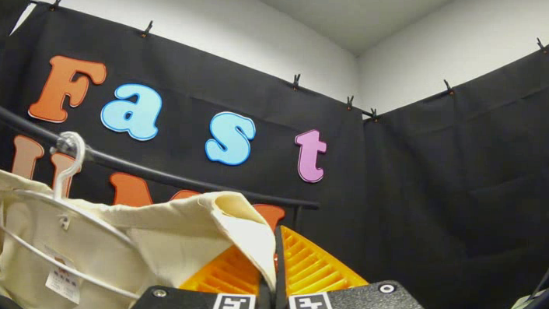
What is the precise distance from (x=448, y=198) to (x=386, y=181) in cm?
39.8

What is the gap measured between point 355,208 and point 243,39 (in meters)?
1.768

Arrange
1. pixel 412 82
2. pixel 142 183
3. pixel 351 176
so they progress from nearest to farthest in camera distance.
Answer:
pixel 142 183
pixel 351 176
pixel 412 82

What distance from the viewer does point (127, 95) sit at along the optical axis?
0.843m

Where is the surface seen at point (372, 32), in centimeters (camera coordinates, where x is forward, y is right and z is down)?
(241.3, 117.0, -156.0)

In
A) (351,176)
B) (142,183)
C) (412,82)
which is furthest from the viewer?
(412,82)

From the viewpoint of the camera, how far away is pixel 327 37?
2.643 meters

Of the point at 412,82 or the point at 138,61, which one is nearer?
the point at 138,61

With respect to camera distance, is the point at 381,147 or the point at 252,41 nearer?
the point at 381,147

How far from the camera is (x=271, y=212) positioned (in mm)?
1052

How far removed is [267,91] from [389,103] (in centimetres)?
148.9

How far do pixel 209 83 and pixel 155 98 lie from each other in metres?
0.263

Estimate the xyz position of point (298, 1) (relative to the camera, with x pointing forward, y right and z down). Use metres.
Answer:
(2.114, 0.264, -1.780)

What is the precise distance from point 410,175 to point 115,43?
1.658 m

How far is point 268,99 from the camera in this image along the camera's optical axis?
1.194 meters

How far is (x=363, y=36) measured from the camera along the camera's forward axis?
2513 mm

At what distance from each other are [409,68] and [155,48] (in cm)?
220.0

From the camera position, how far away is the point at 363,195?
1361mm

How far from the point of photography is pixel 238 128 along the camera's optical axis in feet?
3.480

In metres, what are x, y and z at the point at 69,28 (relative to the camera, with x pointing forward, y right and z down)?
(0.722, -0.978, -0.608)

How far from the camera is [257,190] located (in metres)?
1.052

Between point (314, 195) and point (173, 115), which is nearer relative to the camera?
point (173, 115)

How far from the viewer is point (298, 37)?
2.323m
